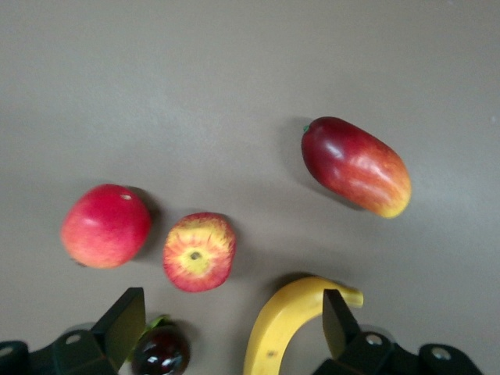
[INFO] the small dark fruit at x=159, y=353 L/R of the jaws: left
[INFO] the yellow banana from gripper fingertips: 0.161 m
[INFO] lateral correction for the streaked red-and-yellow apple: 0.037 m left
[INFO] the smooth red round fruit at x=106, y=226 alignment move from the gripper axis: 0.117 m left, 0.022 m up
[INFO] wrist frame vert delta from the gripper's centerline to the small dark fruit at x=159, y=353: 0.109 m down
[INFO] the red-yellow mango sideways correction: 0.102 m right
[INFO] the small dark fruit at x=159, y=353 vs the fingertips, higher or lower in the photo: lower
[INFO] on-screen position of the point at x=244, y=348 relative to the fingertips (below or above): below
